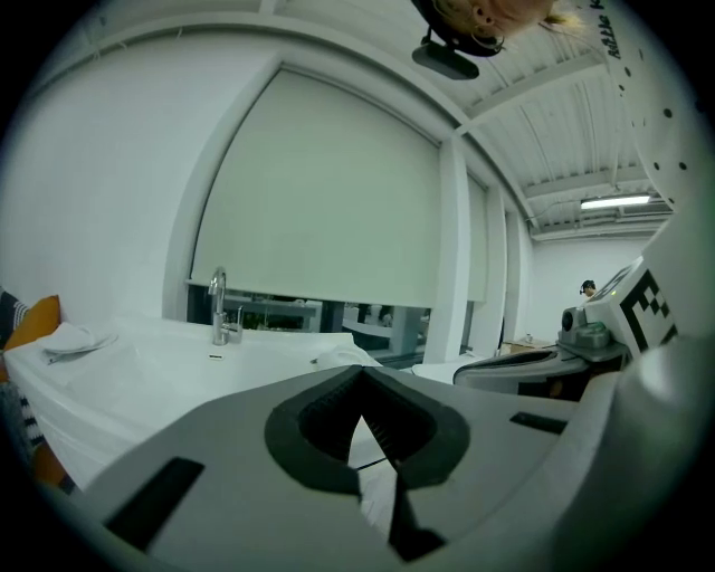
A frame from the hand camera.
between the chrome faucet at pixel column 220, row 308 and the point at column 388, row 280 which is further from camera point at column 388, row 280
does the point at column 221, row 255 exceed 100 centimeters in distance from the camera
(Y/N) N
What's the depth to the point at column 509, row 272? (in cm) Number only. 214.3
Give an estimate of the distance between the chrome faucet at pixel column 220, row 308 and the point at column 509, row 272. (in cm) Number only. 332.0
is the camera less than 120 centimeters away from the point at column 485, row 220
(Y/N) N
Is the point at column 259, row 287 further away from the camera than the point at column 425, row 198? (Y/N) N
